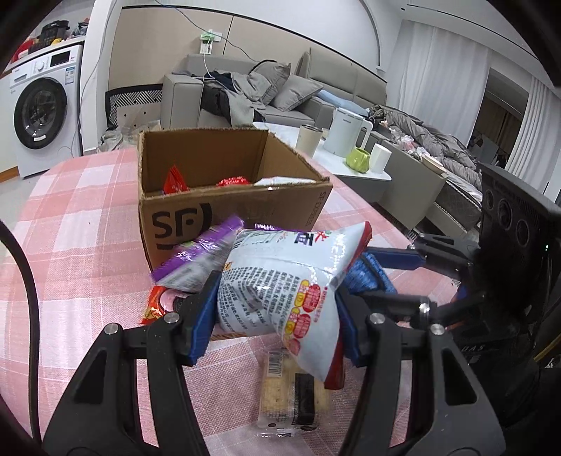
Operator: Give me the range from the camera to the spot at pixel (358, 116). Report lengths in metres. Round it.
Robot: 1.10 metres
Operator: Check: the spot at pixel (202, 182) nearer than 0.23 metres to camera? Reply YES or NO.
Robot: NO
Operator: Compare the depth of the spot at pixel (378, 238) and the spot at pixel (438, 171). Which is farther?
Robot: the spot at pixel (438, 171)
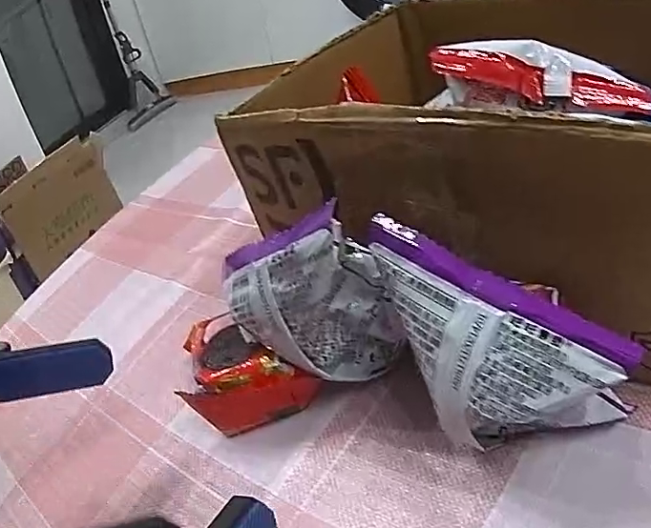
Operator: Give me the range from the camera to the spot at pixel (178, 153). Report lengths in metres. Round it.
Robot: 2.43 metres
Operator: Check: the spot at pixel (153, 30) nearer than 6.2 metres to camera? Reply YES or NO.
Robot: YES
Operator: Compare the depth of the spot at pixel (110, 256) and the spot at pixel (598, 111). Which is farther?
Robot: the spot at pixel (110, 256)
